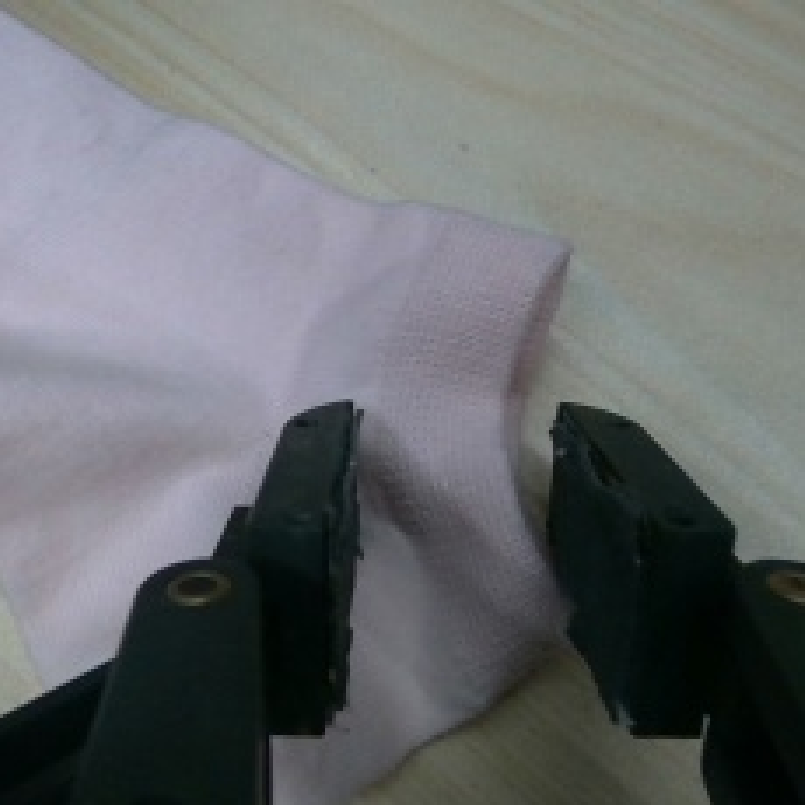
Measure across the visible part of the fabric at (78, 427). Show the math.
True span ≈ 8.3 cm
Endpoints: (8, 598), (204, 126)
Span in pixels = √((204 − 8)² + (598 − 126)²) = 511 px
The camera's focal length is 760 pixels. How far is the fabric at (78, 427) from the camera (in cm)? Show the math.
Depth = focal length × true span / span in pixels = 760 × 8.3 / 511 = 12.3 cm
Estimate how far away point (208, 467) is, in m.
0.097
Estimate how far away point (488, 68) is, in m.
0.135
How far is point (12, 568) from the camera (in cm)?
11.5
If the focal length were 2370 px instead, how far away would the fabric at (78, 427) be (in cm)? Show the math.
Depth = focal length × true span / span in pixels = 2370 × 8.3 / 511 = 38.5 cm
